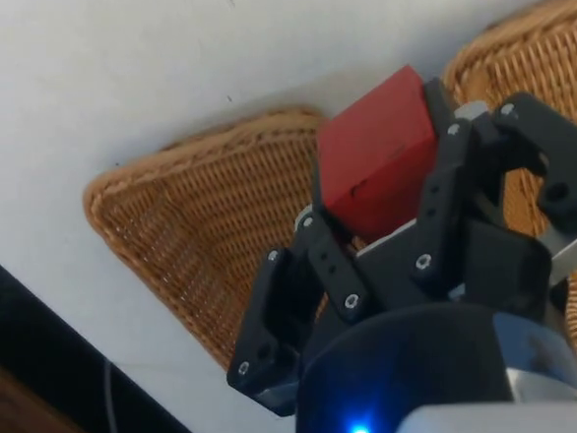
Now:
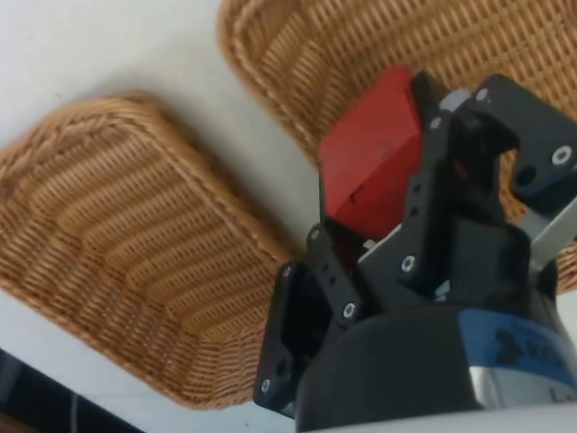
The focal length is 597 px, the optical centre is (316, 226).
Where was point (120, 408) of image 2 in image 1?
[159, 389]
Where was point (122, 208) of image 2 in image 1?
[249, 205]
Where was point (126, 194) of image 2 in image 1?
[259, 194]
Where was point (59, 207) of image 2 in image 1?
[191, 196]
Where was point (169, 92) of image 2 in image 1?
[333, 111]
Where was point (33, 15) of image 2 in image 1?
[237, 25]
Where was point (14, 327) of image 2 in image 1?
[87, 301]
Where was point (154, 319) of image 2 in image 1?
[240, 310]
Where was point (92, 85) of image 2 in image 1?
[265, 94]
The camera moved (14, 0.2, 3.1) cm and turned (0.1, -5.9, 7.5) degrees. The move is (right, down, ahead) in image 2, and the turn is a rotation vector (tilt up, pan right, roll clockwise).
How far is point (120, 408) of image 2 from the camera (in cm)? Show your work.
Same point in image 1: (159, 389)
Lens distortion: small
Without the rotation = (159, 389) rotated by (-0.1, 5.9, -7.5) degrees = (245, 402)
Disparity in x = 245 - 120 = 125 px
Pixels from centre = 245 - 316 = -71 px
Depth = (focal length · move right - pixels from centre · move ahead) / disparity = (597 · 14 - (-71) · 3.1) / 125 = (8358 - (-220.1)) / 125 = 8578.1 / 125 = 68.6 cm
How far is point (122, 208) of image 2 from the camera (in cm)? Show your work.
Same point in image 1: (249, 205)
Lens distortion: small
Without the rotation = (249, 205) rotated by (-0.1, 5.9, -7.5) degrees = (309, 211)
Disparity in x = 309 - 122 = 187 px
Pixels from centre = 309 - 316 = -7 px
Depth = (focal length · move right - pixels from centre · move ahead) / disparity = (597 · 14 - (-7) · 3.1) / 187 = (8358 - (-21.7)) / 187 = 8379.7 / 187 = 44.8 cm
